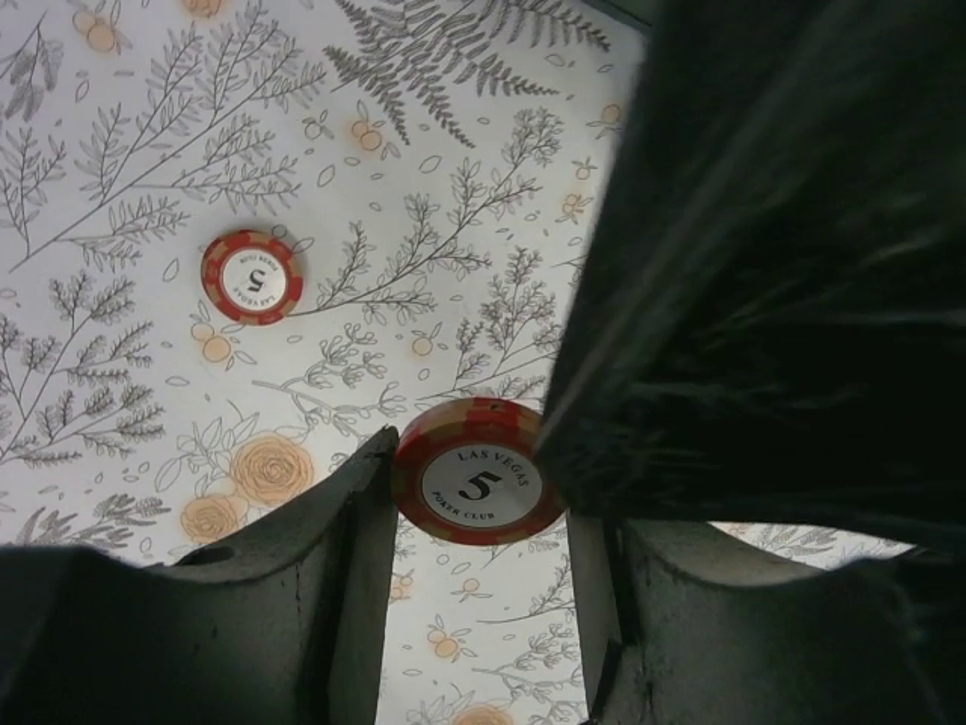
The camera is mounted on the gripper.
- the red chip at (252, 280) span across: 4.1 cm
